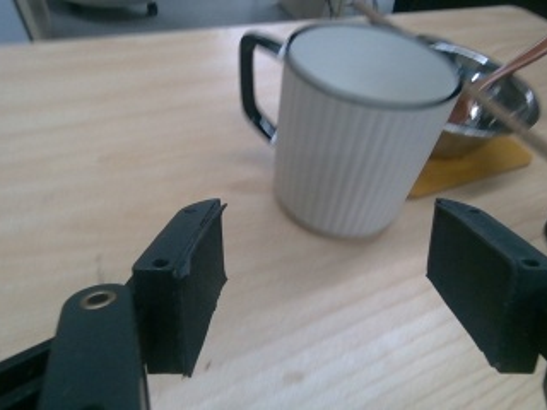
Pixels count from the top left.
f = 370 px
Query: I'd like to know which is nearer the camera: the point at x=477, y=60 or the white ribbed mug at x=363, y=128.
Result: The white ribbed mug at x=363, y=128.
Query: How far does the camera sit from the orange coaster at x=472, y=168 (millimeters)?
Result: ~279 millimetres.
Query: please estimate depth for the point at x=284, y=263
Report lengths in millimeters.
Result: ~212 millimetres.
Query: How far back from the lens is the copper spoon at x=534, y=53 (millimeters)?
Result: ~277 millimetres.
Query: Determine the distance from the white ribbed mug at x=363, y=128 to the orange coaster at x=472, y=168. Report lengths in millimeters.
Result: ~157 millimetres.
Query: Estimate depth: the point at x=506, y=19. Report lengths in millimeters.
Result: ~526 millimetres.
Query: i need the depth for the point at x=417, y=185
Report lengths in millimeters.
Result: ~261 millimetres.
Query: Give me the range from the camera to the point at x=308, y=41. Report lengths in millimeters.
Result: ~192 millimetres.
